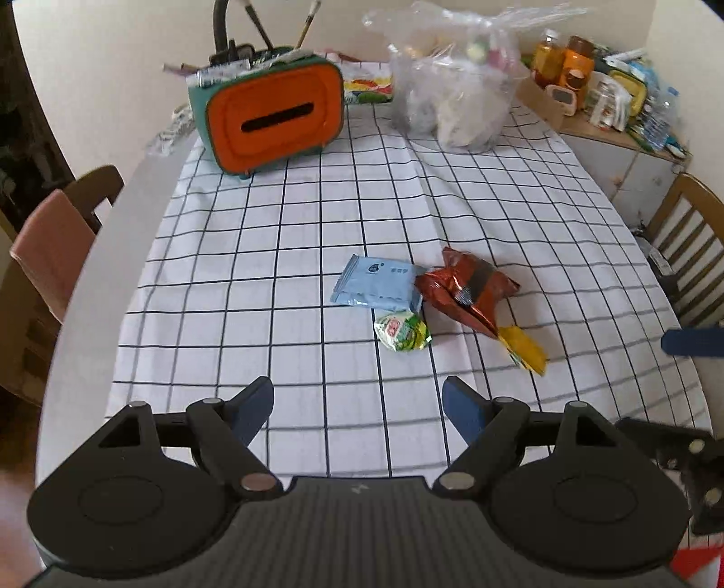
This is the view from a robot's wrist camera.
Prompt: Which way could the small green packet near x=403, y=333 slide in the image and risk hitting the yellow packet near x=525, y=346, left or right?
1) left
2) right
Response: 2

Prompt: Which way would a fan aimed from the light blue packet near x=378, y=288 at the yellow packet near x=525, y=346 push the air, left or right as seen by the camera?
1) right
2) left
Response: 1

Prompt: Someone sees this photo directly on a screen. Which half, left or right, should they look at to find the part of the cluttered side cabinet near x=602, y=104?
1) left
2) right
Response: 2

